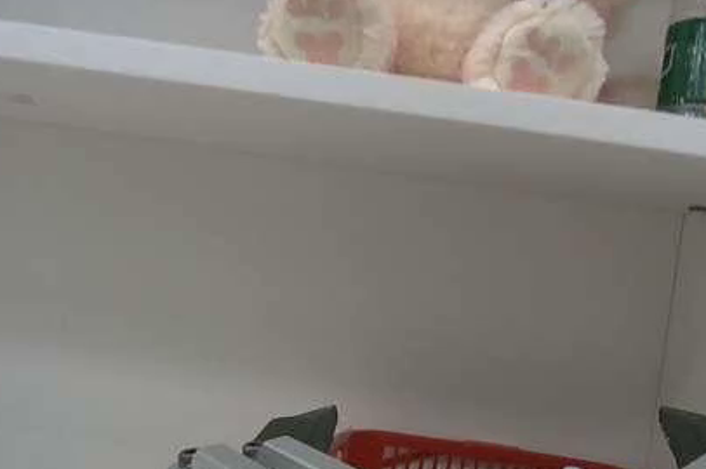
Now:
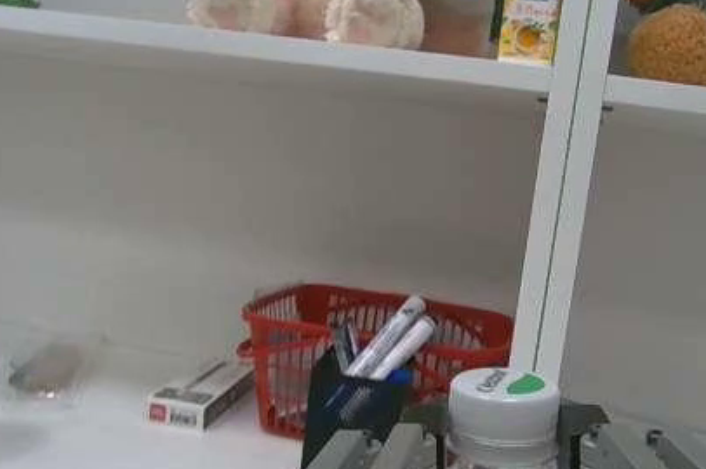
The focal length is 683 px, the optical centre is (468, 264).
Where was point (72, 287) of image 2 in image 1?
out of view
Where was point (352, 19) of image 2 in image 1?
[519, 61]
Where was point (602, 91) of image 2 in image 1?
out of view
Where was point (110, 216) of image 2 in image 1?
[62, 333]
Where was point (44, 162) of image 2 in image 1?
out of view
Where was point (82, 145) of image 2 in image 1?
[28, 233]
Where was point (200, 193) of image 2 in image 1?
[199, 303]
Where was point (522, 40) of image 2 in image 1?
out of view
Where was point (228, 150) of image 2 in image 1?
[243, 244]
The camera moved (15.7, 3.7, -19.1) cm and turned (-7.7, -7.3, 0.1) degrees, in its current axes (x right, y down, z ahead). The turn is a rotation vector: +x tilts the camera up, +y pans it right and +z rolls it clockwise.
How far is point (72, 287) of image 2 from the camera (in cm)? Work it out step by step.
Same point in image 1: out of view, so can't triangulate
Depth ≈ 81.8 cm
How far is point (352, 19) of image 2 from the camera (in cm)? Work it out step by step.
Same point in image 1: (519, 61)
Lens distortion: small
With the camera's turn undone = (519, 61) rotated by (7.7, 7.3, -0.1) degrees = (613, -49)
Disparity in x = 613 - 352 = 261 px
Pixels from centre = 613 - 468 = 145 px
Depth = (focal length · move right - pixels from centre · move ahead) / disparity = (683 · 15.7 - 145 · (-19.1)) / 261 = (10723.1 - (-2769.5)) / 261 = 13492.6 / 261 = 51.7 cm
